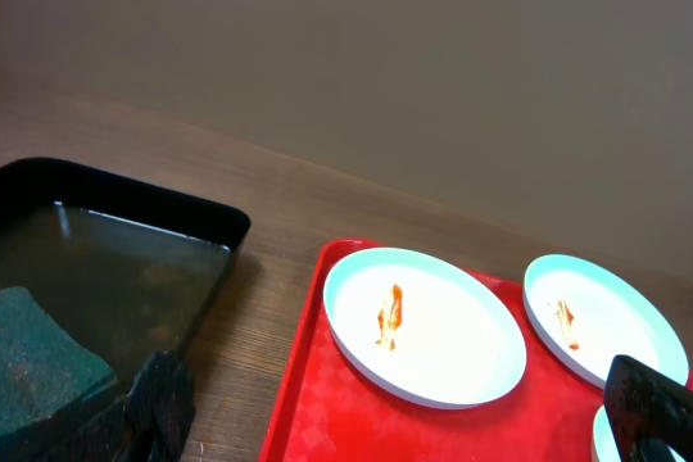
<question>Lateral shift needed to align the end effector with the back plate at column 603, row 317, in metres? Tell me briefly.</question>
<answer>Something like 0.234 m right.</answer>
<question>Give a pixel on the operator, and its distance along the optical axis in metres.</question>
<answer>I don't see the operator anywhere in the frame.</answer>
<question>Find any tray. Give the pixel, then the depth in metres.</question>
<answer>column 359, row 411, 0.284 m</answer>
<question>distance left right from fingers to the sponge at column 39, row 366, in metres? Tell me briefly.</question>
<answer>From here, 0.186 m left.</answer>
